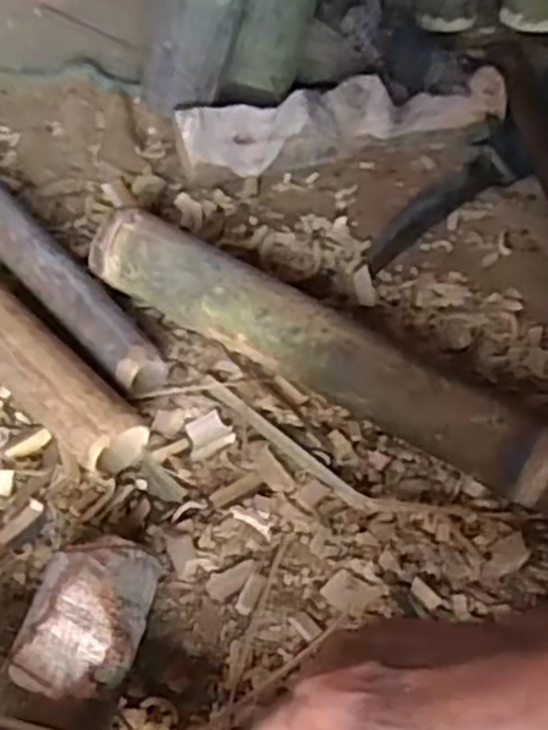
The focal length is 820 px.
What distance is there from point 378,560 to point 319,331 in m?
0.174

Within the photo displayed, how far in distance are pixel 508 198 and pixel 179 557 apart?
46.2cm

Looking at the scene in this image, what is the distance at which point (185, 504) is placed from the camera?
0.602 meters

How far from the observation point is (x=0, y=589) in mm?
549

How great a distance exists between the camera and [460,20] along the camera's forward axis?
0.934m

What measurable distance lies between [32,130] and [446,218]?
40.8 cm

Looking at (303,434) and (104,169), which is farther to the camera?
(104,169)

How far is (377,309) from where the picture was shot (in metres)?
0.720

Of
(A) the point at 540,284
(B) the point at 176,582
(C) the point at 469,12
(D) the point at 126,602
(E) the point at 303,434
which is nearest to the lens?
(D) the point at 126,602

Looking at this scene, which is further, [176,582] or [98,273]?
[98,273]

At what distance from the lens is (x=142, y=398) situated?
2.100 feet

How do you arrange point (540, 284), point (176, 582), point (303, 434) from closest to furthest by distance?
1. point (176, 582)
2. point (303, 434)
3. point (540, 284)

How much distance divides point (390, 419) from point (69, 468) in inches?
9.54

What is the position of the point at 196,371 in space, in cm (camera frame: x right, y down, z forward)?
(-6.4, 0.7, 67.8)

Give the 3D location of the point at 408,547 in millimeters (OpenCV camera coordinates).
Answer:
(97, 133, 591)

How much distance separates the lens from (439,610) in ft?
1.864

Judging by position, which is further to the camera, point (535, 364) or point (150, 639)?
point (535, 364)

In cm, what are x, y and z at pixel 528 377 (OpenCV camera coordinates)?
(20.4, 1.3, 68.8)

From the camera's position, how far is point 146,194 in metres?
0.792

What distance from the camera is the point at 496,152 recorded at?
2.682 ft

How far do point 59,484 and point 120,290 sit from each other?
0.179m

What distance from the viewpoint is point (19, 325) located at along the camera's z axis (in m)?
0.626

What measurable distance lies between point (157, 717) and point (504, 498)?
0.294m
